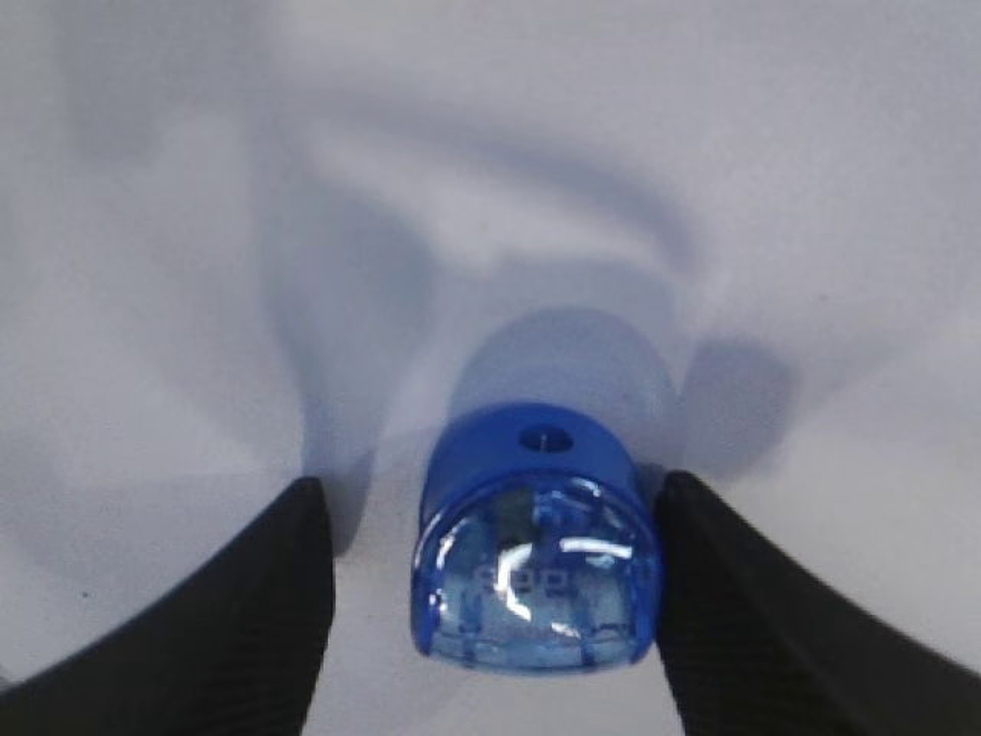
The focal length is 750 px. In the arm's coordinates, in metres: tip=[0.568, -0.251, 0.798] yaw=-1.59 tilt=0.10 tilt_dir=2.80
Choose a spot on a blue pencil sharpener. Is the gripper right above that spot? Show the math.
Blue pencil sharpener: pixel (537, 563)
Spot straight below the gripper: (486, 497)
Error right in the picture ≈ 0.008 m
Error up in the picture ≈ 0.001 m
Picture right, in the arm's axes = (cos(yaw), sin(yaw)) = (cos(-1.59), sin(-1.59)) = (-0.019, -1.000)
Picture up, in the arm's axes = (-sin(yaw), cos(yaw)) = (1.000, -0.019)
Move = error right · picture right + error up · picture up = 0.008 · (-0.019, -1.000) + 0.001 · (1.000, -0.019) = (0.001, -0.008) m
Target = tip + move = (0.568, -0.251) + (0.001, -0.008) = (0.569, -0.259) m
Distance to move = √(0.001² + (-0.008)²) = 0.008 m
Lined up (within 0.02 m)? 0.008 < 0.02, so yes
